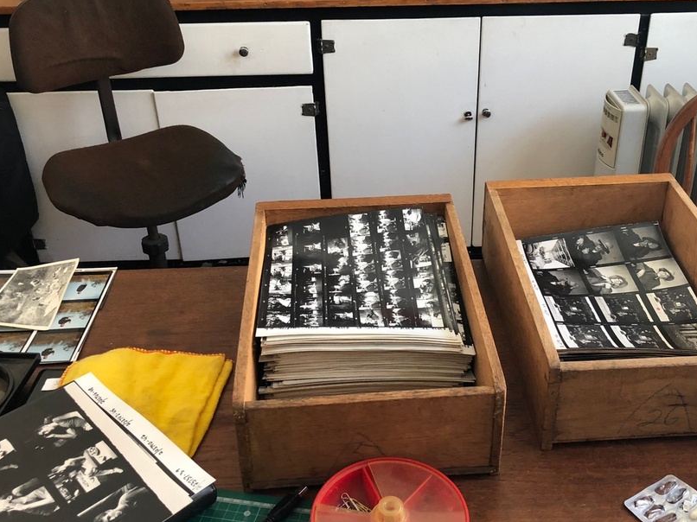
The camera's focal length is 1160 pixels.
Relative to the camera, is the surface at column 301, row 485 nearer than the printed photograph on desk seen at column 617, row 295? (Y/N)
Y
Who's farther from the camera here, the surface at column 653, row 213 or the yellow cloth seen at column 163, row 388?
surface at column 653, row 213
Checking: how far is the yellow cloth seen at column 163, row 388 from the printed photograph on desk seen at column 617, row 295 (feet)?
1.8
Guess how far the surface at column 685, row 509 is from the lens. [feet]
3.8
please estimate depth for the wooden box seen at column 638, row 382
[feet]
3.9
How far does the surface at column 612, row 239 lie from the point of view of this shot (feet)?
4.8
